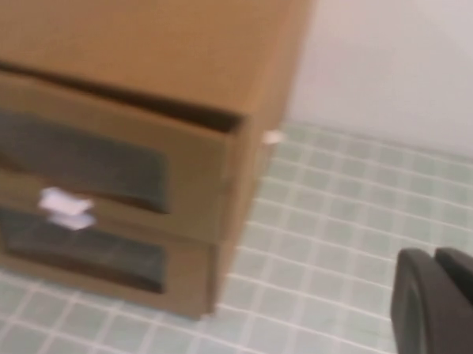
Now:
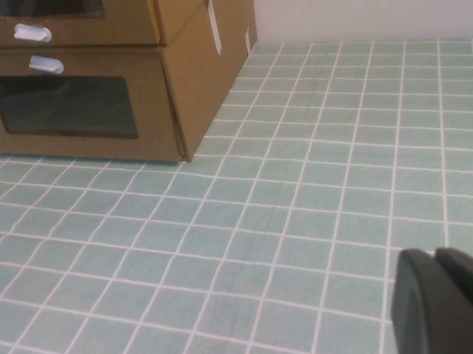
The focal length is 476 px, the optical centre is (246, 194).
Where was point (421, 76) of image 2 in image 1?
[459, 221]
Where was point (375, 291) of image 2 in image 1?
out of view
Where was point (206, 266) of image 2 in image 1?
out of view
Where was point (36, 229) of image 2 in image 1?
out of view
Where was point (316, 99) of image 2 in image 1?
[351, 236]
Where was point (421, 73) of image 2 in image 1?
[458, 215]
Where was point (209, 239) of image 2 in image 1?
out of view
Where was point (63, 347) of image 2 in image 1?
out of view
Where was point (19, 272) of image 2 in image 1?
out of view
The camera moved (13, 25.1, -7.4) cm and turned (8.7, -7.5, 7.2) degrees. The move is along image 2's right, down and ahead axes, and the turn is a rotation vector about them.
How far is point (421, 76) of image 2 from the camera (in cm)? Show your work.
Same point in image 1: (459, 221)
Lens distortion: small
Corrected for the turn = (459, 221) rotated by (-8.7, 7.5, -7.2) degrees = (550, 265)
Disparity in y = 265 - 76 = 189 px
Pixels from centre = 265 - 194 = 71 px
Depth = (focal length * move down - pixels from centre * move ahead) / disparity = (476 * 25.1 - 71 * (-7.4)) / 189 = (11947.6 - (-525.4)) / 189 = 12473 / 189 = 66.0 cm
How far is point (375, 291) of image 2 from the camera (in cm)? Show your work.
Same point in image 1: out of view, so can't triangulate
Depth: about 39.4 cm
